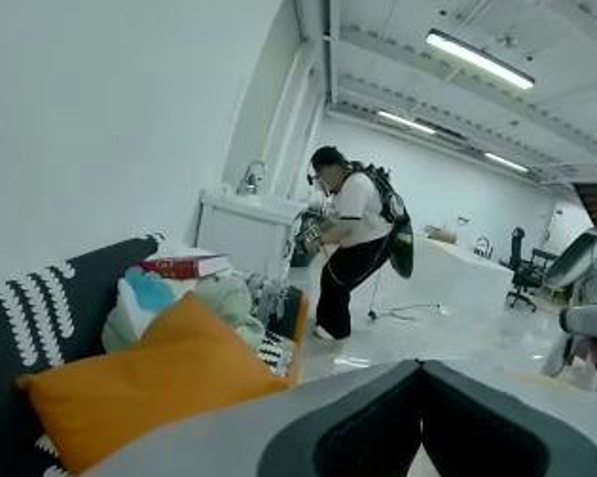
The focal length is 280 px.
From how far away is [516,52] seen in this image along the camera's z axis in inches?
76.81

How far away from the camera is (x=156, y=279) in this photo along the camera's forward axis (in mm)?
868

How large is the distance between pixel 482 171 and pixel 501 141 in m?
0.641

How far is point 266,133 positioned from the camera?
126.50 inches

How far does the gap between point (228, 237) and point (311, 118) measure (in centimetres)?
330.7

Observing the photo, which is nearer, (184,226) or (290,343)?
(290,343)

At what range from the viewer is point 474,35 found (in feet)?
6.782

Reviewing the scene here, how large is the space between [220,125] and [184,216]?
0.515m

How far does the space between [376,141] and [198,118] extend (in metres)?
3.447

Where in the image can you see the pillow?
(148,375)

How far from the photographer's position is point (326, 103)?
4317 millimetres

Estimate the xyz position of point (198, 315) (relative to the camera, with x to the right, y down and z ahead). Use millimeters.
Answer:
(-264, 194, 770)

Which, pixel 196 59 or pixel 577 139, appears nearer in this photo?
pixel 196 59

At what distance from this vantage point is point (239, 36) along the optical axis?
135.4 cm

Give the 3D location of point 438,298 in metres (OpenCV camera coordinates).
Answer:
(1.612, 0.745, 3.073)

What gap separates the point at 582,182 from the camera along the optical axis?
299.8 cm

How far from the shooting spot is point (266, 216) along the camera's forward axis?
1614 millimetres

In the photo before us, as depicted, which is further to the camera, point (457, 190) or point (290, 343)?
point (457, 190)
